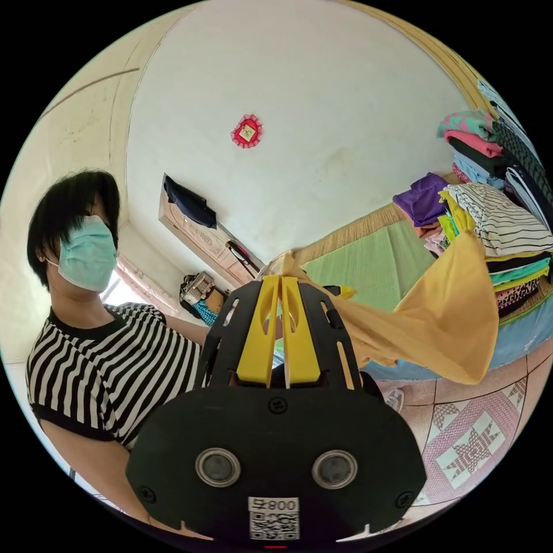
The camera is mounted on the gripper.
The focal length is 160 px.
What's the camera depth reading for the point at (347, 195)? About 1.14 m.
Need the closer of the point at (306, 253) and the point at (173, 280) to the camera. The point at (306, 253).
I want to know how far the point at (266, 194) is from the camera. About 1.42 m.
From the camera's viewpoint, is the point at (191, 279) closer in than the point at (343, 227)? No.
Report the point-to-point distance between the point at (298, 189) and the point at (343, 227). About 0.53 m.
